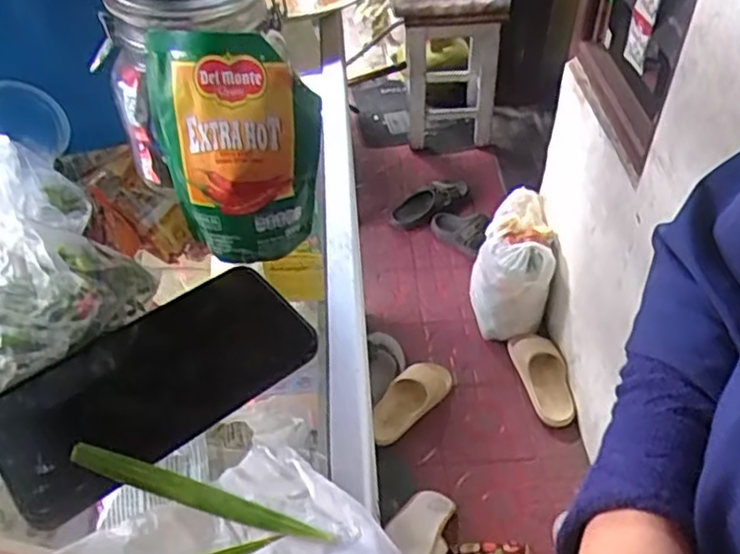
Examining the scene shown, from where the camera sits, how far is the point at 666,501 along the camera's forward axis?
0.264 meters

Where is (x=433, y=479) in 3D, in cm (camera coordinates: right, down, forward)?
(12.8, 40.9, 139.9)

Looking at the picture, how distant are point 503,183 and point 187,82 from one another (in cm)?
170.7

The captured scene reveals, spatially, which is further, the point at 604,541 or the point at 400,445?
the point at 400,445

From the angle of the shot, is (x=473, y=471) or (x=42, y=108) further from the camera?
(x=473, y=471)

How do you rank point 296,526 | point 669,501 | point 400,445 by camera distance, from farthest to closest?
point 400,445 → point 296,526 → point 669,501

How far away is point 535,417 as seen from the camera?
1.516 metres

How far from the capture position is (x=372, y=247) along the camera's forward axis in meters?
1.845

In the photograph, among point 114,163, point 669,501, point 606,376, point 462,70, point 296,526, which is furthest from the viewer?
point 462,70

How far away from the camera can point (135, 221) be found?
29.26 inches

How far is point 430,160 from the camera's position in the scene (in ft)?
6.810

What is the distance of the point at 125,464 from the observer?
0.332 m

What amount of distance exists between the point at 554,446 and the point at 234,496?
1.252 metres

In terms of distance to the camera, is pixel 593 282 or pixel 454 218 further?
pixel 454 218

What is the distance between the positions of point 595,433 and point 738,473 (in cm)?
121.8

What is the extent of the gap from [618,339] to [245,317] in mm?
1022

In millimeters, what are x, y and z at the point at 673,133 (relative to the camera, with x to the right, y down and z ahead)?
(427, -201, 973)

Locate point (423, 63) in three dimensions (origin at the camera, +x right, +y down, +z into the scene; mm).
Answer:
(159, -640, 2070)

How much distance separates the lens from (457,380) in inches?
61.54

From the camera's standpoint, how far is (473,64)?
2.111 metres

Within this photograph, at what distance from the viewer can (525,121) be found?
7.236 feet

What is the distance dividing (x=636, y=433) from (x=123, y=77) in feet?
1.216

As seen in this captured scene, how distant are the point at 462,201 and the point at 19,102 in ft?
5.063
